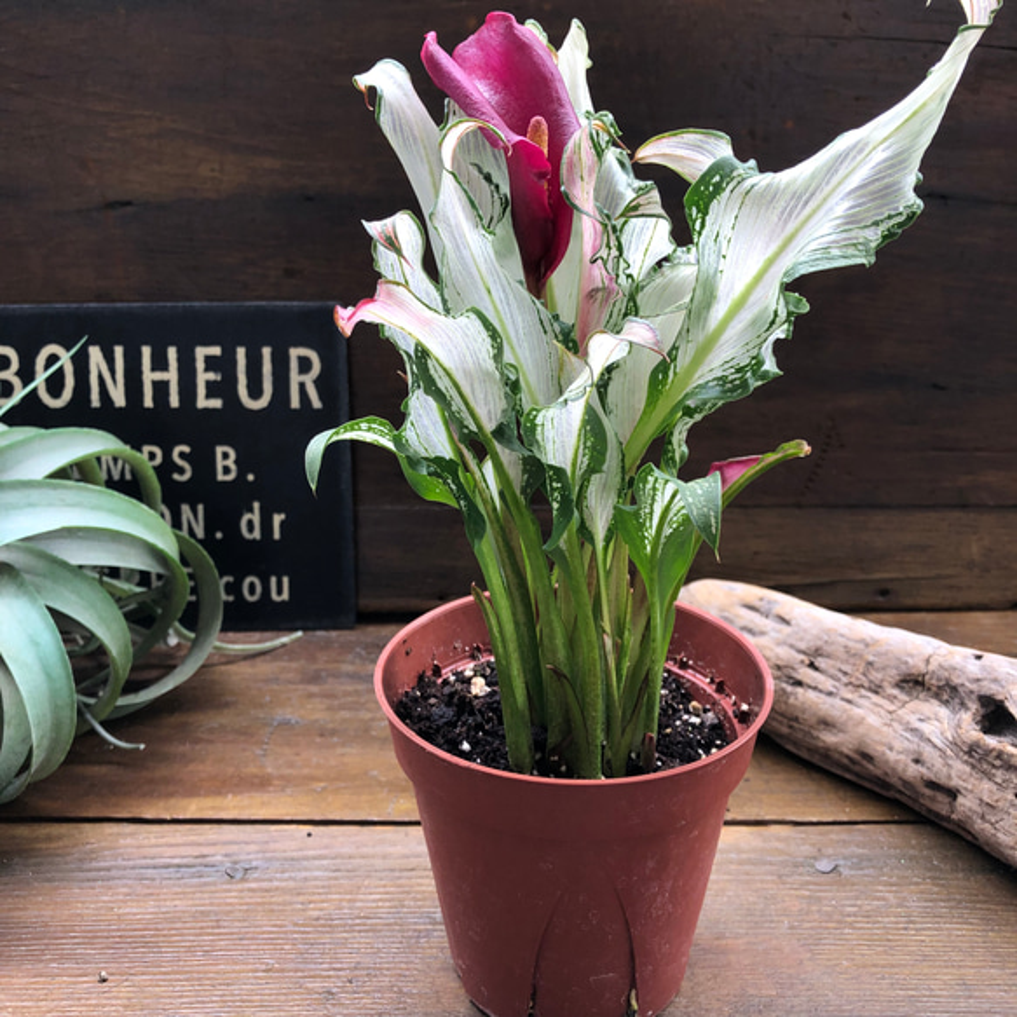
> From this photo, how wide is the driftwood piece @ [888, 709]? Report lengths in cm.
About 6.7 cm across.
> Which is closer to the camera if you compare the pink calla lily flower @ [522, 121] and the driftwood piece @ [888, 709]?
That's the pink calla lily flower.
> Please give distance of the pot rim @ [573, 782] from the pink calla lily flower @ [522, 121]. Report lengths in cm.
~19.1 cm
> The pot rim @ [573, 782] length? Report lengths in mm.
Estimated 122 mm.
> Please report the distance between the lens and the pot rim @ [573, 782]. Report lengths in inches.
Depth: 16.6 in.
